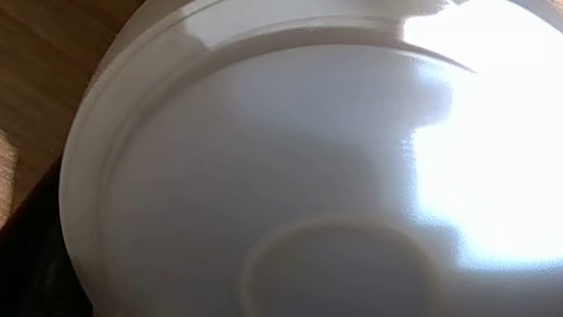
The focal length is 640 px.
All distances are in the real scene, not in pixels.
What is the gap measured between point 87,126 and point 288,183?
0.085 feet

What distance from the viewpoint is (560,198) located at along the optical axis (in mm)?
75

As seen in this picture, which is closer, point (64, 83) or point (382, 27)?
point (382, 27)

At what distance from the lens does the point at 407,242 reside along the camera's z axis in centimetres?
7.5

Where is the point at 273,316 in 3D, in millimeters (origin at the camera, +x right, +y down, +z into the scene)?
(-1, 20, 82)

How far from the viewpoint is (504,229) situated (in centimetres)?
7.5

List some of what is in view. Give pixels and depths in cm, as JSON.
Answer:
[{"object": "white bowl", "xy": [352, 207], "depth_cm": 7.3}]

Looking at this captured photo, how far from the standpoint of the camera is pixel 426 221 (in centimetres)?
7.4

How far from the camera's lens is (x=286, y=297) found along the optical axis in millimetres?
80

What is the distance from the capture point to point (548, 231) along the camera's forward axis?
77mm

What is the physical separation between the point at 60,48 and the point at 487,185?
9.6 centimetres

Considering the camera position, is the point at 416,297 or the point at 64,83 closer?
the point at 416,297

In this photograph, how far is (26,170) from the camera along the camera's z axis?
15.0 cm

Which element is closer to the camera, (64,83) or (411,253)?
(411,253)

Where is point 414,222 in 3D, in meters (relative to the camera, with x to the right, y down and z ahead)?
(0.015, 0.007, 0.074)

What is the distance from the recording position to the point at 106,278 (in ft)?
0.279
